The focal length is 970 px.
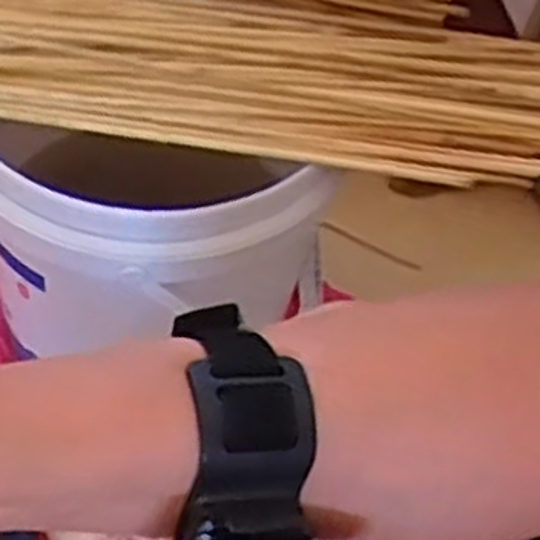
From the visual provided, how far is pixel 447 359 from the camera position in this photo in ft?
1.00

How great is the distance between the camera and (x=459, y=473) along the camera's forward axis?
0.30 meters

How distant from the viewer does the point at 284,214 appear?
0.63 metres

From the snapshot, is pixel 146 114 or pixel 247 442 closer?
pixel 247 442

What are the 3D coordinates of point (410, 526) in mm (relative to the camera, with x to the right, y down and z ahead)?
(45, 82, 312)

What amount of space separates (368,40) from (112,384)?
47.0 cm

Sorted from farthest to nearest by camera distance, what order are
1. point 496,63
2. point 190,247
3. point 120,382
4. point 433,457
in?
point 496,63, point 190,247, point 433,457, point 120,382

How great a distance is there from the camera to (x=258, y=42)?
668 millimetres

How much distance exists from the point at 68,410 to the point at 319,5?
0.49 meters

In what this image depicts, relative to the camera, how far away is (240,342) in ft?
0.98

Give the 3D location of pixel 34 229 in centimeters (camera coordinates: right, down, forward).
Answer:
(-15.0, -2.6, 61.3)

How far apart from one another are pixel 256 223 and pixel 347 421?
343 mm

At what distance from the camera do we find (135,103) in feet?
2.07

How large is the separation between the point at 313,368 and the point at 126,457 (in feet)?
0.21

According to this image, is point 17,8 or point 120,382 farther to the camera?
point 17,8

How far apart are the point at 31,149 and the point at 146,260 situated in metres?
0.20

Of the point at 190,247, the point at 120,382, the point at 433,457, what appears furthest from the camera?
the point at 190,247

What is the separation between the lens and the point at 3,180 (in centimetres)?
61.3

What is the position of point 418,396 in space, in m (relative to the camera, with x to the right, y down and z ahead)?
(0.044, 0.038, 0.299)

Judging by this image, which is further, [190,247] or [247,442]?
[190,247]

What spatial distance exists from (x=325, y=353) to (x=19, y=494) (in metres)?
0.10

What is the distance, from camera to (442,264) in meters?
1.01

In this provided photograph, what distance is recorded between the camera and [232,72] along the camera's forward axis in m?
0.65
